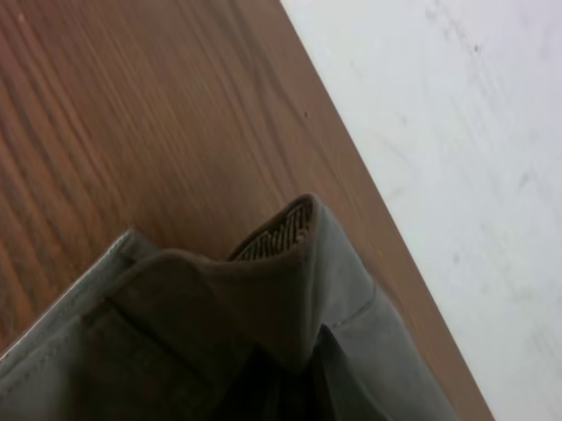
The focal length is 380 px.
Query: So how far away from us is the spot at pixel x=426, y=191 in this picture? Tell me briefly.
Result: Approximately 38.8 centimetres.
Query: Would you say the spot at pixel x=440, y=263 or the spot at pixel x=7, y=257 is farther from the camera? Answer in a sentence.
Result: The spot at pixel x=440, y=263 is the more distant one.
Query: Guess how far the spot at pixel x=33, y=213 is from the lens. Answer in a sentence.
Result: That's 18.0 centimetres.
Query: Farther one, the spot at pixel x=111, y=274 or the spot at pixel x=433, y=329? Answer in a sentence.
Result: I think the spot at pixel x=433, y=329.
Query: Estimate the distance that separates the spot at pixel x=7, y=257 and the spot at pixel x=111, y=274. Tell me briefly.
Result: About 4.3 centimetres apart.
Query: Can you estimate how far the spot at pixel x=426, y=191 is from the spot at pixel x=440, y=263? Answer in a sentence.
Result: It comes to 8.2 centimetres.
